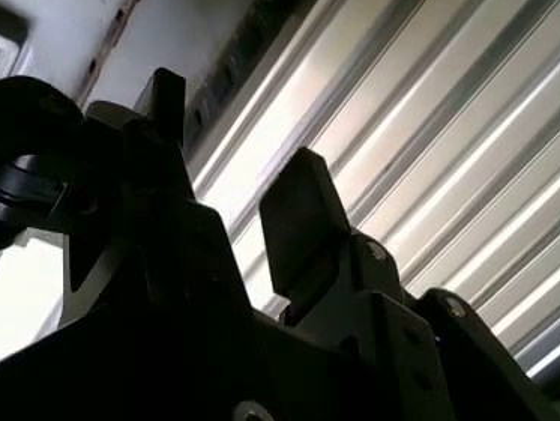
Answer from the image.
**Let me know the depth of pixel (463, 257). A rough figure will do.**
About 0.26 metres.

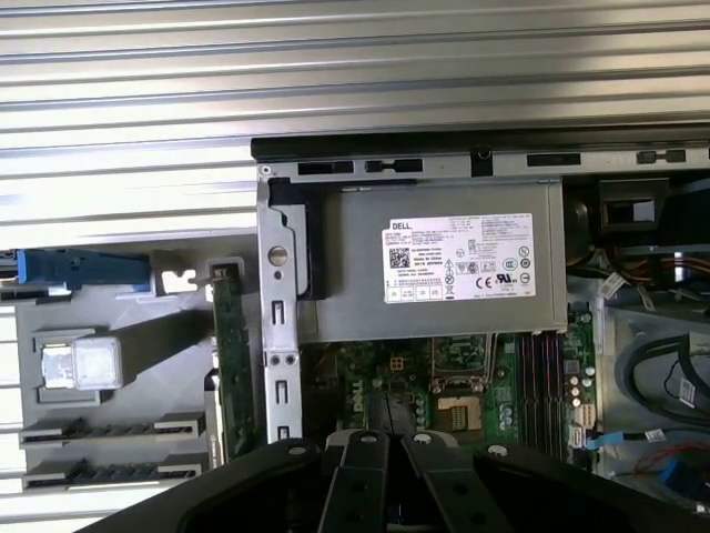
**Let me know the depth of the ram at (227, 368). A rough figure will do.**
About 0.31 metres.

